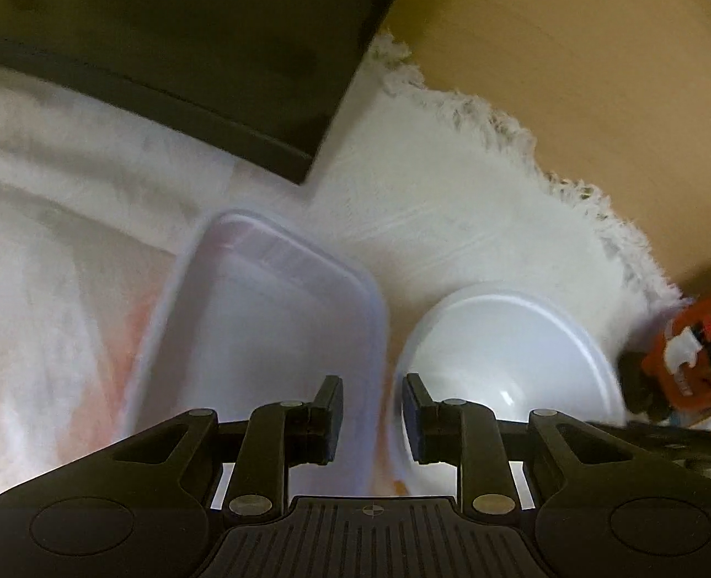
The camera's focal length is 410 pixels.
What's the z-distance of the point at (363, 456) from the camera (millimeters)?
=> Its depth is about 189mm.
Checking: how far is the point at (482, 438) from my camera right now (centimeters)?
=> The depth is 8.2cm.
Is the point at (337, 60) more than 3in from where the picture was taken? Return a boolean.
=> True
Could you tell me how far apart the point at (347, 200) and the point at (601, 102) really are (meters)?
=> 0.197m or so.
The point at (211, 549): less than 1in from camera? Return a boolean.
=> False
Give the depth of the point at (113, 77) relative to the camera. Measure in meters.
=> Depth: 0.154m.
